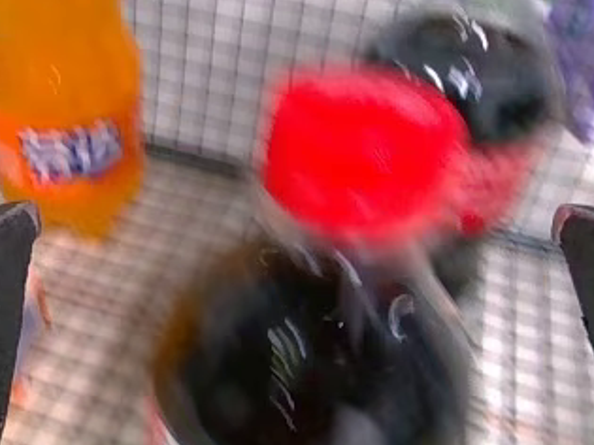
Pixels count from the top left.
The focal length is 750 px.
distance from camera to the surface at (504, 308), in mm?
Around 310 mm
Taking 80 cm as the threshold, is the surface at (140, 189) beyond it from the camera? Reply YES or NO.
NO
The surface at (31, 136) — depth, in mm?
Around 278 mm
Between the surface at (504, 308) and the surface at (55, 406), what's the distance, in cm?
Around 17.7 cm
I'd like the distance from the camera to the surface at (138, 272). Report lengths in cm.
Around 31.1 cm
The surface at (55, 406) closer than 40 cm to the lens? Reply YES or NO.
YES
